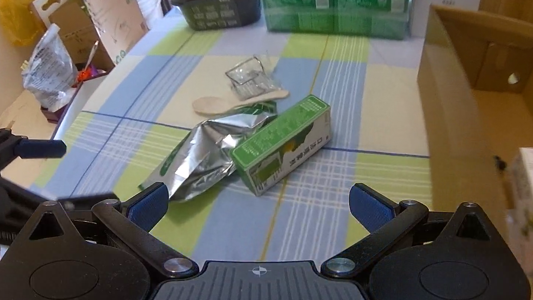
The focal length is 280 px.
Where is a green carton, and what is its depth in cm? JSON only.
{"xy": [281, 147], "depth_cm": 27.5}
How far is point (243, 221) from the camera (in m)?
0.276
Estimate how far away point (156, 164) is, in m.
0.347
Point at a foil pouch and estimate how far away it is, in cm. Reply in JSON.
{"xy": [204, 154], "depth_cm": 30.2}
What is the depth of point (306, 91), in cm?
39.5
